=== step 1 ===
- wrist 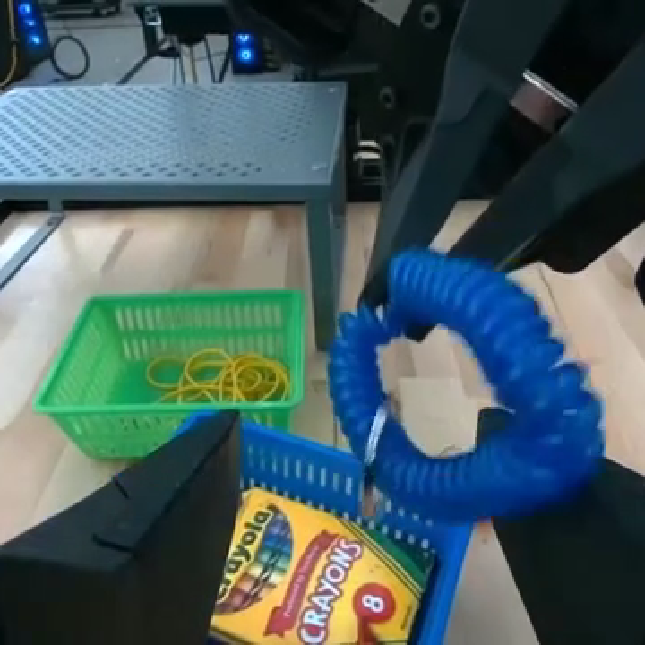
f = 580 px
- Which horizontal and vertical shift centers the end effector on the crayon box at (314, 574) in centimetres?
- Left: 0.8 centimeters, down: 13.7 centimeters.
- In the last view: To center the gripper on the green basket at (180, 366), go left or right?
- Left.
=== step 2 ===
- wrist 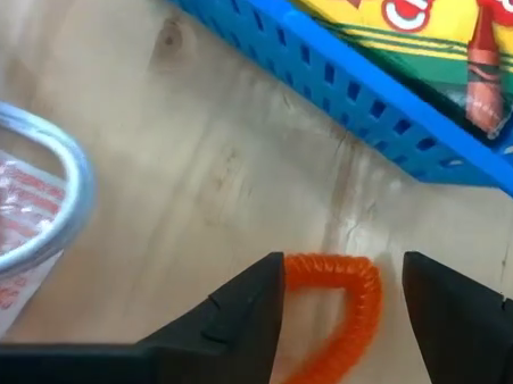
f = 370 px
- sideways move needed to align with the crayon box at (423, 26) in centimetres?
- Right: 1.9 centimeters.
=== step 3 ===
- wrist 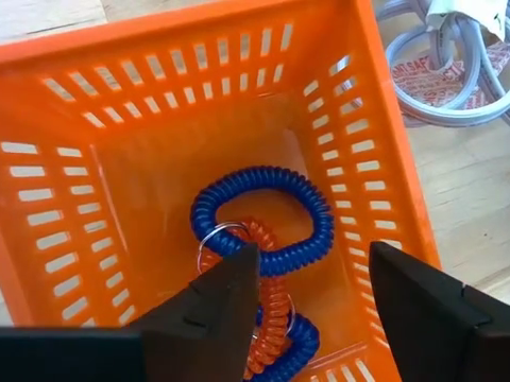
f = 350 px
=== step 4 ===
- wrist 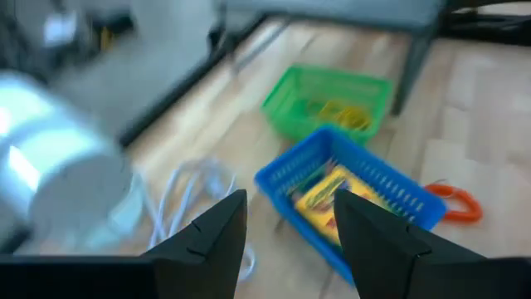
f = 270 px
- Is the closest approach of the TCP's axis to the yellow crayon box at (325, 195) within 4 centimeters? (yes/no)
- No.
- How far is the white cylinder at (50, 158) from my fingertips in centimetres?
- Around 21.1 centimeters.
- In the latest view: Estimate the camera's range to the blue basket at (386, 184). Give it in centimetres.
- Around 28.1 centimeters.
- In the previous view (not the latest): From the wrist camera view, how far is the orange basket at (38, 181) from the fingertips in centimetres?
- Around 8.6 centimeters.
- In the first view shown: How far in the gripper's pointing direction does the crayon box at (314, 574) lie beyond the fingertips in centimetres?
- Around 11.0 centimeters.
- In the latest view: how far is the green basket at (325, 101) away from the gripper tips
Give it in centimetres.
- Around 33.8 centimeters.
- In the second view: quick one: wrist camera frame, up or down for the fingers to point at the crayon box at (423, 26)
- Up.
